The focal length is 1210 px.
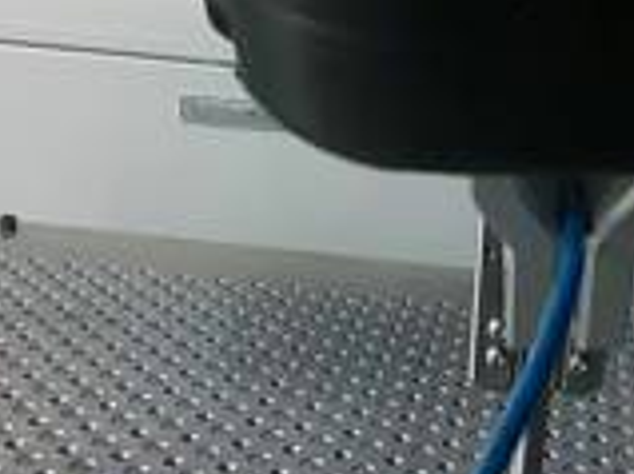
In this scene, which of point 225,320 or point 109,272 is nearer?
point 225,320

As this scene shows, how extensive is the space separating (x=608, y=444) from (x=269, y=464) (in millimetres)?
139

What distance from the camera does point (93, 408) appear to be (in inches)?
19.79

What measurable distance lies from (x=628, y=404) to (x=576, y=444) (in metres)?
0.05

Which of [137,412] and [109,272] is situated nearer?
[137,412]

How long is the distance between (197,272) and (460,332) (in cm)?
15.5

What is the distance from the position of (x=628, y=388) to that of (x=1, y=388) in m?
0.27

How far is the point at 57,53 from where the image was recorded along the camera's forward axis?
1.20m

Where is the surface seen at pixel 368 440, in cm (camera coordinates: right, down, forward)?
(2.0, 8.1, 48.1)

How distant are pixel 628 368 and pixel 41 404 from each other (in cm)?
26.2

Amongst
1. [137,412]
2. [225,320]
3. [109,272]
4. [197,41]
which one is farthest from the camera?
[197,41]

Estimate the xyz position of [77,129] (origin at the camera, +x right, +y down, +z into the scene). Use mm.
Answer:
(-228, -103, 1215)

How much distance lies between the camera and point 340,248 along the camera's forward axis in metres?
1.19

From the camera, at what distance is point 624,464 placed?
0.47 meters

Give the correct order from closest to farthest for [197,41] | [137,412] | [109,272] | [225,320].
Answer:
[137,412]
[225,320]
[109,272]
[197,41]

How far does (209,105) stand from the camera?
3.862 ft

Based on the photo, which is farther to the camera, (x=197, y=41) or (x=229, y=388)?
(x=197, y=41)

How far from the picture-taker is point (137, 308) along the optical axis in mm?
611

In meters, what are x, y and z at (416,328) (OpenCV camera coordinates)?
(0.049, 0.046, 0.601)

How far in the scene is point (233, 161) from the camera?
3.911 ft

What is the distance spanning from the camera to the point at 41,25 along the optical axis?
1216mm

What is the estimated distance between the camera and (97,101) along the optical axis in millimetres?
1203

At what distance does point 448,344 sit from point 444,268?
11.2 centimetres
